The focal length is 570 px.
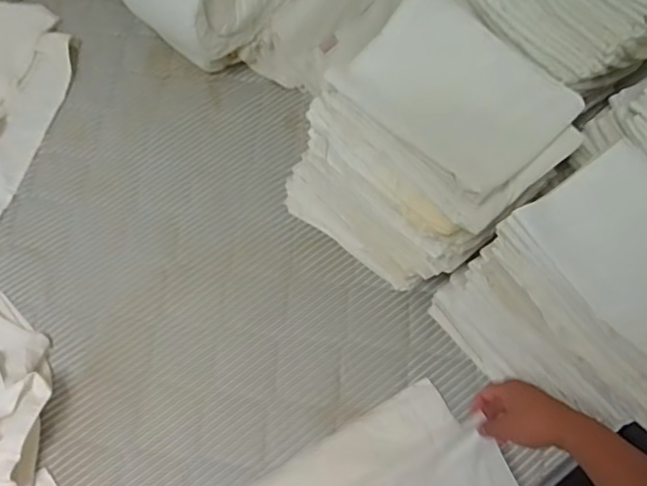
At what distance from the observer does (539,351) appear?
77.0 centimetres

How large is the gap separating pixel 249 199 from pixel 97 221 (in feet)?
0.888

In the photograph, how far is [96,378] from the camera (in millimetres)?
870

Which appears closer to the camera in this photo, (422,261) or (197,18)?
(422,261)

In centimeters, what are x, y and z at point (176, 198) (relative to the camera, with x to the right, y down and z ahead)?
(-26.6, -7.6, 101.5)

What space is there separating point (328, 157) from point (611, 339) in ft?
1.421

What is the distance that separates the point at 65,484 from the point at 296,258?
1.617ft

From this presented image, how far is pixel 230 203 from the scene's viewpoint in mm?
1014

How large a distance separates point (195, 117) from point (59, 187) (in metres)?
0.282

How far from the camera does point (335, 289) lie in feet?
3.092

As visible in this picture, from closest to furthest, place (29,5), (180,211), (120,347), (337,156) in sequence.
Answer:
1. (337,156)
2. (120,347)
3. (180,211)
4. (29,5)

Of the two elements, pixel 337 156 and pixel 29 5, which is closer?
pixel 337 156

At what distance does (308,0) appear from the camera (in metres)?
1.063

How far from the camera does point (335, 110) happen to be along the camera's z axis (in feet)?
2.529

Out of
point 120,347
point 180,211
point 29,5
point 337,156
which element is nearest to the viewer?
point 337,156

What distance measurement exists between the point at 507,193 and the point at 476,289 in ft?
0.520

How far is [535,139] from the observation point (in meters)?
0.711

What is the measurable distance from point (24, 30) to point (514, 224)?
1.022 metres

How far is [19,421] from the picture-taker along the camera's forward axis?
2.477ft

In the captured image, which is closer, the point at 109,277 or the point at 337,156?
the point at 337,156

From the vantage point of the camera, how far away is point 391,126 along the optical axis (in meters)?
0.725

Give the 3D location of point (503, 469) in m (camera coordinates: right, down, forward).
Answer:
(0.231, 0.295, 0.734)

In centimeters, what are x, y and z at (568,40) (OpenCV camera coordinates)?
(29.8, -24.4, 73.7)
